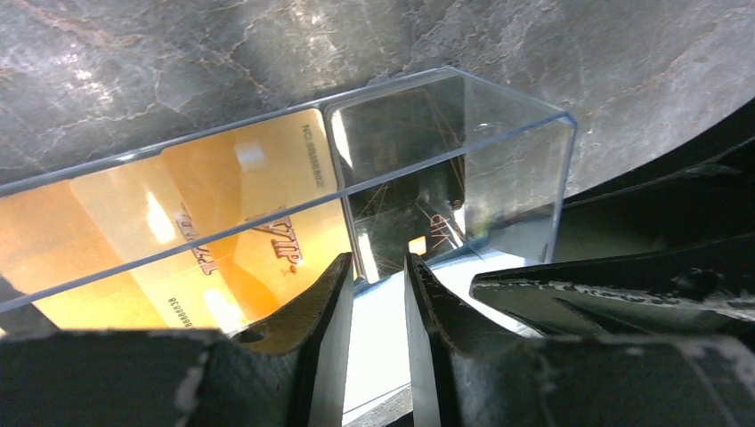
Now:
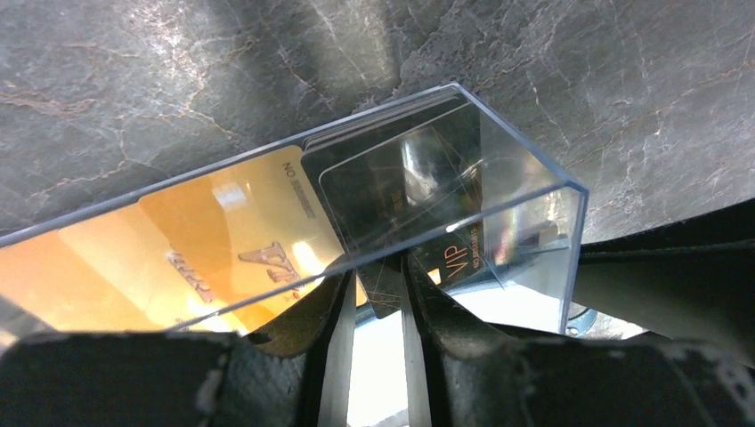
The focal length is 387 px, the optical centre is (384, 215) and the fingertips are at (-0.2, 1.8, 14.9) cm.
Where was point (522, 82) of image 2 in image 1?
[499, 73]
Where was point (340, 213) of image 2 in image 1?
[348, 175]
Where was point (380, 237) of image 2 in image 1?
[380, 202]
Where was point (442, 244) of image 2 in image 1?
[428, 210]
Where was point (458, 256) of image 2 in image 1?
[442, 226]
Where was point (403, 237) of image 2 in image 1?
[398, 203]
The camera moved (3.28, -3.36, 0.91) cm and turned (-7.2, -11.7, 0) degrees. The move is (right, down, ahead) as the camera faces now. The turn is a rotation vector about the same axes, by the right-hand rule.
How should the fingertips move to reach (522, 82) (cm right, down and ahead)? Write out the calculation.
Match in image 1: (499, 73)
Lens distortion: small
Without the rotation = (499, 73) rotated by (7.2, 11.7, 0) degrees = (602, -2)
Parallax in y = -2 - 82 = -84 px
Pixels from centre = -2 - 215 = -217 px
Depth = (focal length * move down - pixels from centre * move ahead) / parallax = (387 * (-3.36) - (-217) * 0.91) / (-84) = (-1300.32 - (-197.47)) / (-84) = -1102.85 / (-84) = 13.1 cm
Right of the camera = (x - centre x) * depth / focal length = (522 - 384) * 13.1 / 387 = 4.7 cm
Down from the camera = (y - centre y) * depth / focal length = (82 - 215) * 13.1 / 387 = -4.5 cm
From the fingertips = (right, down, depth) - fingertips = (4.7, -4.5, 13.1) - (-0.2, 1.8, 14.9) = (4.9, -6.3, -1.8) cm
Between the fingers? no
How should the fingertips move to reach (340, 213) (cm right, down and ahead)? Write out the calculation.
Match in image 1: (348, 175)
Lens distortion: small
Without the rotation = (348, 175) rotated by (7.2, 11.7, 0) degrees = (427, 125)
Parallax in y = 125 - 213 = -88 px
Pixels from centre = 125 - 215 = -90 px
Depth = (focal length * move down - pixels from centre * move ahead) / parallax = (387 * (-3.36) - (-90) * 0.91) / (-88) = (-1300.32 - (-81.9)) / (-88) = -1218.42 / (-88) = 13.8 cm
Right of the camera = (x - centre x) * depth / focal length = (340 - 384) * 13.8 / 387 = -1.6 cm
Down from the camera = (y - centre y) * depth / focal length = (213 - 215) * 13.8 / 387 = -0.1 cm
From the fingertips = (right, down, depth) - fingertips = (-1.6, -0.1, 13.8) - (-0.2, 1.8, 14.9) = (-1.4, -1.9, -1.1) cm
Between the fingers? no
